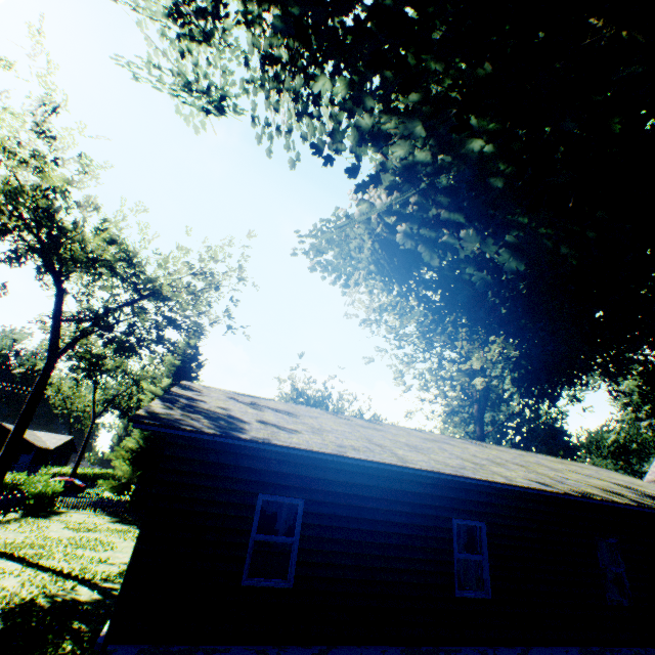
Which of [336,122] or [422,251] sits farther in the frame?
[336,122]

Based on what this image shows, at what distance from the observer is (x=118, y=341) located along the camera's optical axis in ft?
59.3

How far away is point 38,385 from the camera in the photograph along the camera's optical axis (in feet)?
55.1

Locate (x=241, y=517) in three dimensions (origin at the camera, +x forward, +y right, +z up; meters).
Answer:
(6.77, -1.79, -3.92)

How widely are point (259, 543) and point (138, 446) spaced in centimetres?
1793

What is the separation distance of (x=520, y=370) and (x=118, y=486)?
28756 mm

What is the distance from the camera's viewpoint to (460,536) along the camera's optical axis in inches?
457

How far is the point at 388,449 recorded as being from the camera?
27.3 feet

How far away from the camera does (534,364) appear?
35.2 feet

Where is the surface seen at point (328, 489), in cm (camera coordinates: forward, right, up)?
(757, 1, -375)

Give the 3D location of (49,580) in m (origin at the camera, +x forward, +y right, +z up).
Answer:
(10.92, -9.27, -8.45)

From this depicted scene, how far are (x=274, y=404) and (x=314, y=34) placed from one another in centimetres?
1019

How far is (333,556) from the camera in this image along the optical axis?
7.08m

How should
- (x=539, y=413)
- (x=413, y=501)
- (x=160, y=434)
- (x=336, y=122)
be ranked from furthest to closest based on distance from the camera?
(x=539, y=413) > (x=160, y=434) > (x=336, y=122) > (x=413, y=501)

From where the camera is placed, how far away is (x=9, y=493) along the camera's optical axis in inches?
777

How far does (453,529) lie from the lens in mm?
8234

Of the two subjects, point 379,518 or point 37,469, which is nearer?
point 379,518

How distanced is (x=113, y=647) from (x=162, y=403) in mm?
4075

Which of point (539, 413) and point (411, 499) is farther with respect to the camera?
point (539, 413)

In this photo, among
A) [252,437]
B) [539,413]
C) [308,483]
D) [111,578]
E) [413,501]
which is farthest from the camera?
[539,413]

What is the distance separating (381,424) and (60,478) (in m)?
39.3

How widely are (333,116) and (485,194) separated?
5.95 metres

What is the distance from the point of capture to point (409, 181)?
442 cm
